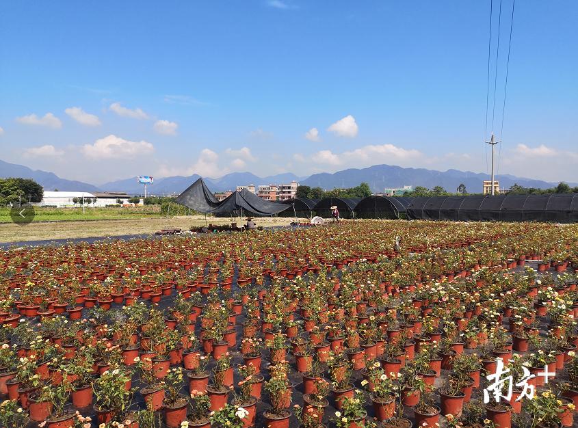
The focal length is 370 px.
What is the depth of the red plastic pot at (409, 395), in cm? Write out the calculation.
Endpoints: (411, 387), (411, 407)
True size: about 23.8 cm
Size in the image = 407 - 387 = 20 px
Depth = focal length * true size / size in the image = 370 * 23.8 / 20 = 440.3 cm
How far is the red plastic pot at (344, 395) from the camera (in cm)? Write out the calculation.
Endpoints: (337, 388), (337, 409)
True size: about 26.1 cm
Size in the image = 409 - 388 = 21 px
Depth = focal length * true size / size in the image = 370 * 26.1 / 21 = 459.9 cm
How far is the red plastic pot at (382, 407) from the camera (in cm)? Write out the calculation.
Endpoints: (382, 397), (382, 421)
True size: about 27.4 cm
Size in the image = 421 - 397 = 24 px
Depth = focal length * true size / size in the image = 370 * 27.4 / 24 = 422.4 cm
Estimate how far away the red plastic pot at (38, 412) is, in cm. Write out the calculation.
Endpoints: (28, 409), (52, 409)
True size: about 27.2 cm
Size in the image = 52 - 28 = 24 px
Depth = focal length * true size / size in the image = 370 * 27.2 / 24 = 419.3 cm
